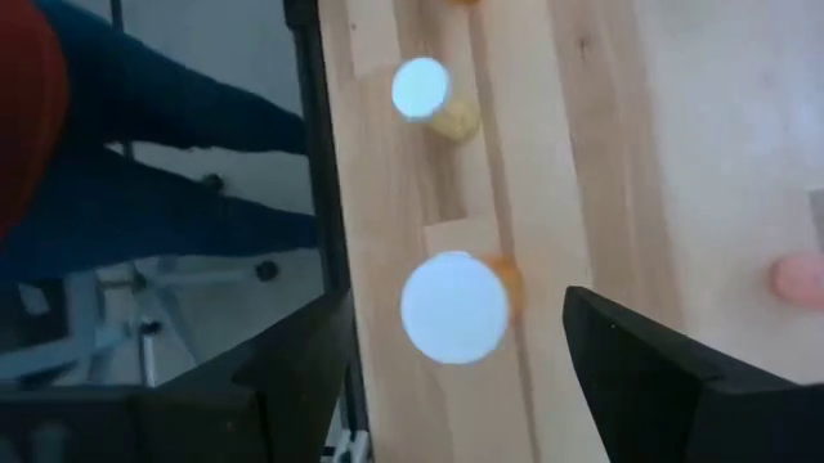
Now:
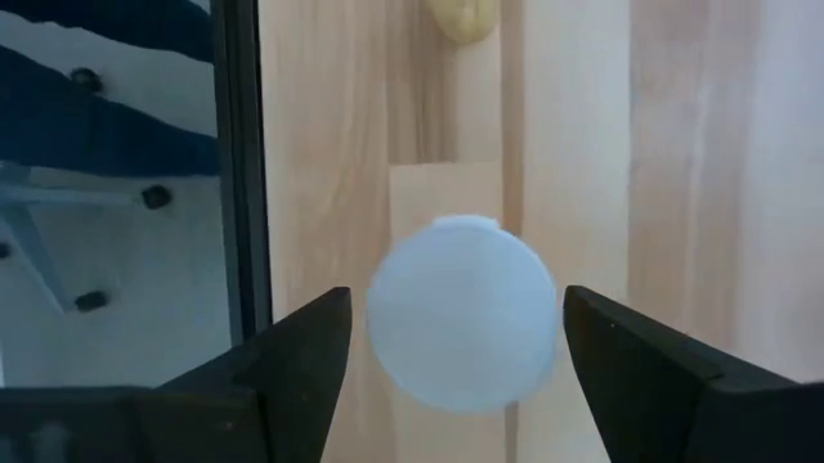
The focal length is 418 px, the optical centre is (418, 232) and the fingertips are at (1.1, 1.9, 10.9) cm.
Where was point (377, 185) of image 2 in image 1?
[418, 241]
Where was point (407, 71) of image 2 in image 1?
[427, 164]
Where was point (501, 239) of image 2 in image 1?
[468, 261]
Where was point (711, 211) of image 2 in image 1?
[644, 219]
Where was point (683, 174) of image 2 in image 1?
[620, 196]
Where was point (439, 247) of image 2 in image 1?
[436, 270]
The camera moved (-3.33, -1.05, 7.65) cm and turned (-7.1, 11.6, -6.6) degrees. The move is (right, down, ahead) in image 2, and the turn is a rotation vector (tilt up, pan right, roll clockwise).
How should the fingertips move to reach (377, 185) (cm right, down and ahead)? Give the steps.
Match in image 1: (418, 241)
Lens distortion: small
Without the rotation = (418, 241) rotated by (7.1, -11.6, 6.6) degrees = (334, 184)
Shift in x = 334 - 377 = -43 px
Pixels from centre = 334 - 418 = -84 px
Depth = (focal length · move right - pixels from centre · move ahead) / shift = (418 · (-3.33) - (-84) · 7.65) / (-43) = (-1391.94 - (-642.6)) / (-43) = -749.34 / (-43) = 17.4 cm
Right of the camera = (x - centre x) · depth / focal length = (377 - 418) · 17.4 / 418 = -1.7 cm
Down from the camera = (y - centre y) · depth / focal length = (185 - 232) · 17.4 / 418 = -2.0 cm
Offset = (right, down, depth) - fingertips = (-1.7, -2.0, 17.4) - (1.1, 1.9, 10.9) = (-2.8, -3.9, 6.5) cm
Would closing now pinch that exact spot? no
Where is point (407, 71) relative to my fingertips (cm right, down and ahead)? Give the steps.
Match in image 1: (427, 164)
Lens distortion: small
Without the rotation = (427, 164) rotated by (7.1, -11.6, 6.6) degrees = (352, 105)
Shift in x = 352 - 407 = -55 px
Pixels from centre = 352 - 418 = -66 px
Depth = (focal length · move right - pixels from centre · move ahead) / shift = (418 · (-3.33) - (-66) · 7.65) / (-55) = (-1391.94 - (-504.9)) / (-55) = -887.04 / (-55) = 16.1 cm
Right of the camera = (x - centre x) · depth / focal length = (407 - 418) · 16.1 / 418 = -0.4 cm
Down from the camera = (y - centre y) · depth / focal length = (71 - 232) · 16.1 / 418 = -6.2 cm
Offset = (right, down, depth) - fingertips = (-0.4, -6.2, 16.1) - (1.1, 1.9, 10.9) = (-1.5, -8.1, 5.2) cm
Would closing now pinch that exact spot? no
